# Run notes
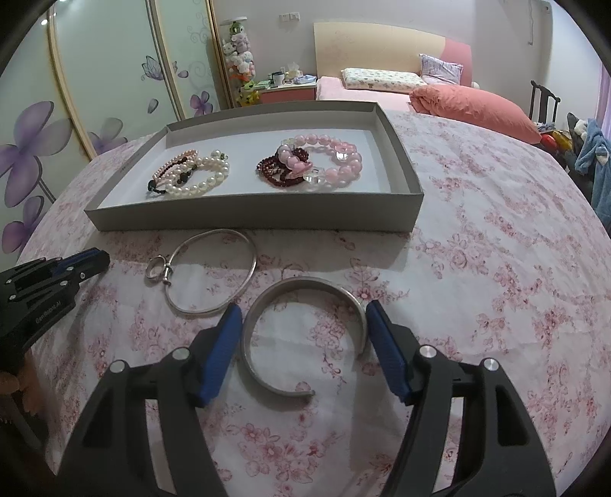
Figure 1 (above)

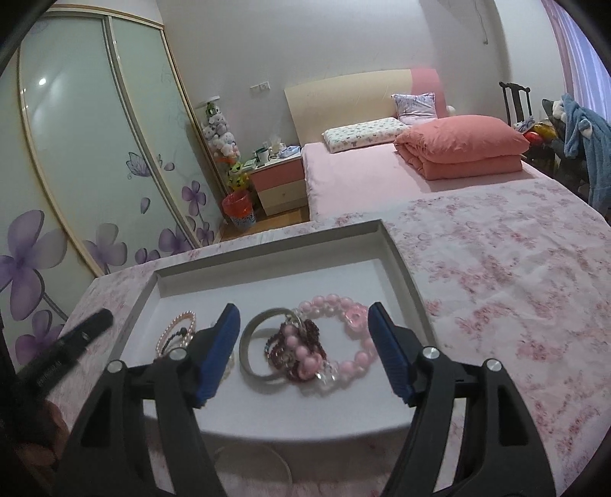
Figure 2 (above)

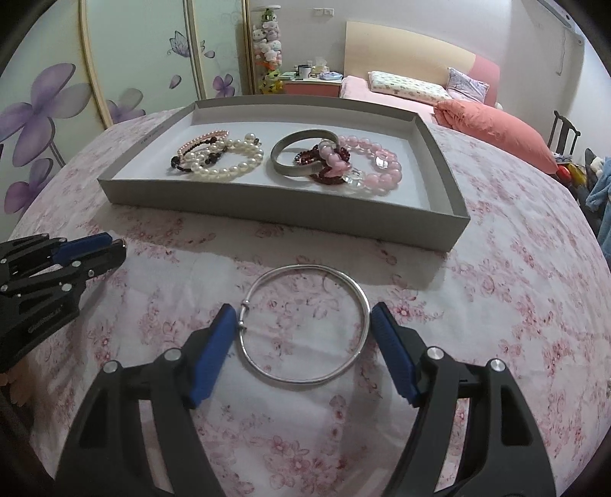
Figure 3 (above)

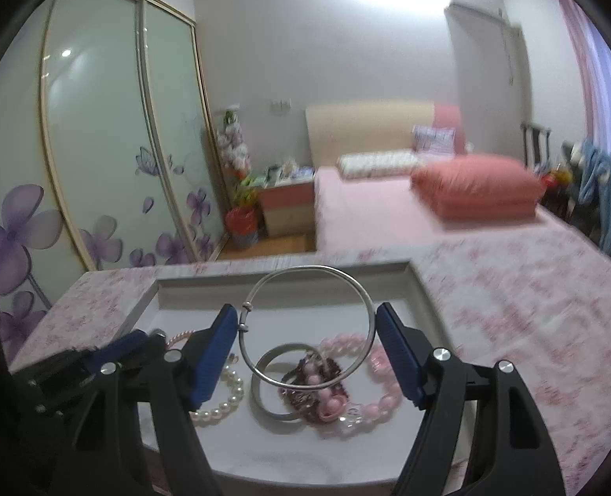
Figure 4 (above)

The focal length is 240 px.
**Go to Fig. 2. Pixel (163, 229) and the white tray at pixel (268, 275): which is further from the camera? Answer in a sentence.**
That would be pixel (163, 229).

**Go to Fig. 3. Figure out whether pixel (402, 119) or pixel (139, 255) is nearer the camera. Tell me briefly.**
Looks like pixel (139, 255).

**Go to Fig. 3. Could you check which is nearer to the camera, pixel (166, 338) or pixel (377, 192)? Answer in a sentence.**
The closer one is pixel (166, 338).

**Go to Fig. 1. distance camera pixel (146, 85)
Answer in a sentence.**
It's about 890 mm away.

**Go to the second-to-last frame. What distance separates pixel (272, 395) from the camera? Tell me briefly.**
Maybe 98 mm.

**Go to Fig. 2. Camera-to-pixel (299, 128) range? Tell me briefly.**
Depth: 1892 mm.

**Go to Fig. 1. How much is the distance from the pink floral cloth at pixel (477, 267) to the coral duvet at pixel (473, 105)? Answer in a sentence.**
I'd say 1164 mm.

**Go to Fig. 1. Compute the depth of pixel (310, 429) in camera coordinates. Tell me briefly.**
Looks like 88 mm.

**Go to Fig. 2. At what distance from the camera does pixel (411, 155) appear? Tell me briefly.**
1169 mm.

